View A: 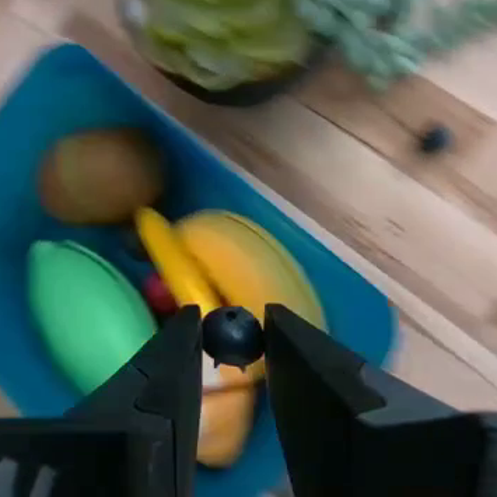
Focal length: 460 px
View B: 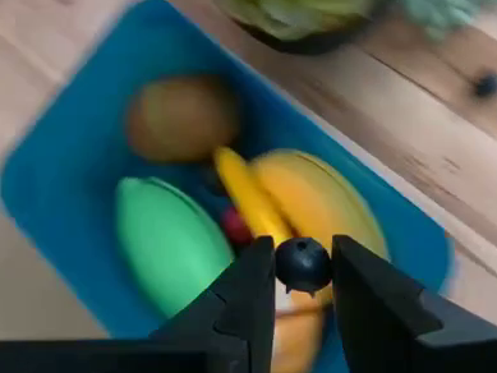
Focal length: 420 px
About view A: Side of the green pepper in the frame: left.
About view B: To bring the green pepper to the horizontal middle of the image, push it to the right.
